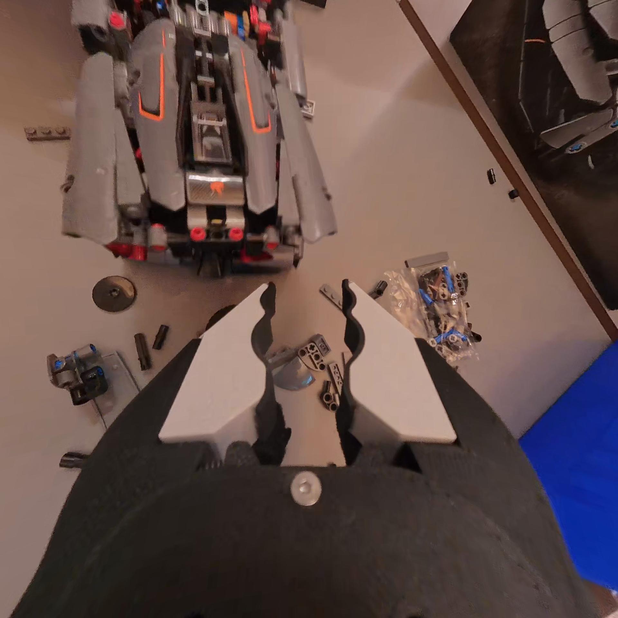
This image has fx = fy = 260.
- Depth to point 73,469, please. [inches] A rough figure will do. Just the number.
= 6
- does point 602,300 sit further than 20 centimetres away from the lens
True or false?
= true
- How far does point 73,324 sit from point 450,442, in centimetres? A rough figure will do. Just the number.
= 21
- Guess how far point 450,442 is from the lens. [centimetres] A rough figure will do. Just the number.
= 6
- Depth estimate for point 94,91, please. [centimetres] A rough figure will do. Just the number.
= 12
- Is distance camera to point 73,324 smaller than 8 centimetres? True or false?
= false
